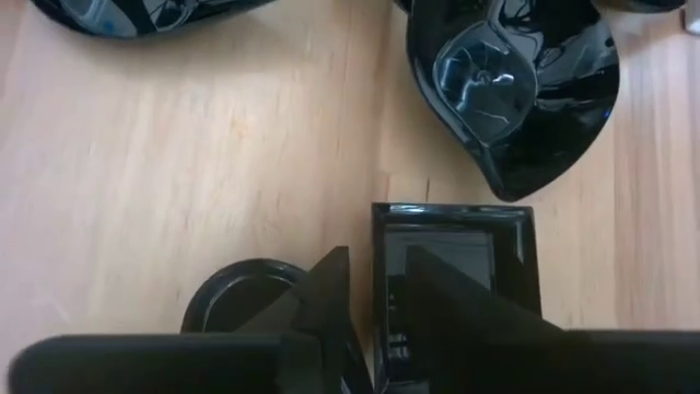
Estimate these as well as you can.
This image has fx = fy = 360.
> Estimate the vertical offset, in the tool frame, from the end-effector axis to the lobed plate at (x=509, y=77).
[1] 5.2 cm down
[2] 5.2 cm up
2
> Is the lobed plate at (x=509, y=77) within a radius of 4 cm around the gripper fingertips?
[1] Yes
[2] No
2
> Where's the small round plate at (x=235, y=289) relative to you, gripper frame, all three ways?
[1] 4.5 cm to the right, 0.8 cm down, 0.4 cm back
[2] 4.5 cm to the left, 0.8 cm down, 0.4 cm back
2
